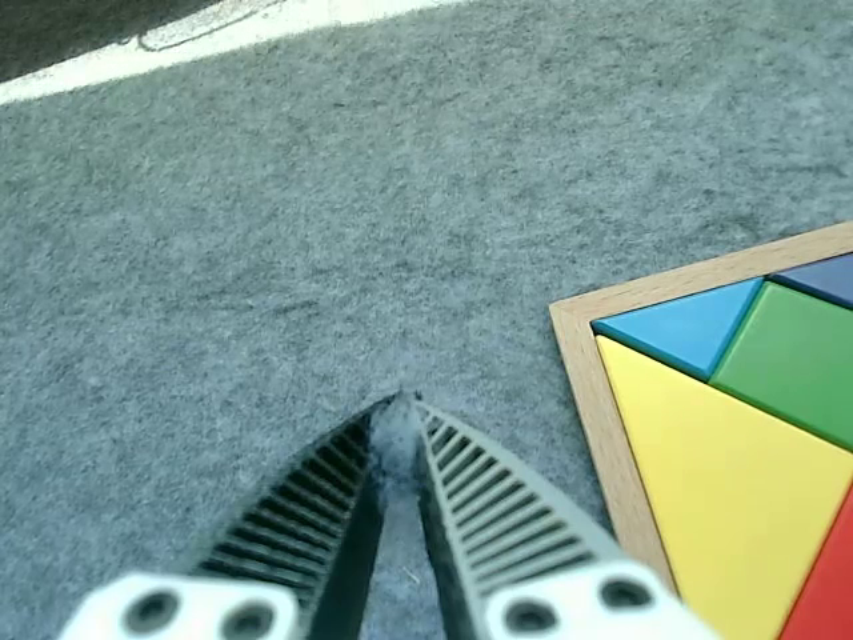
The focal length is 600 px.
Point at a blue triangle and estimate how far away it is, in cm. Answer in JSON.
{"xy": [685, 332], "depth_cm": 16.8}
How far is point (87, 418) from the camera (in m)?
0.23
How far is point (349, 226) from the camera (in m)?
0.23
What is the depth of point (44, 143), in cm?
31.9
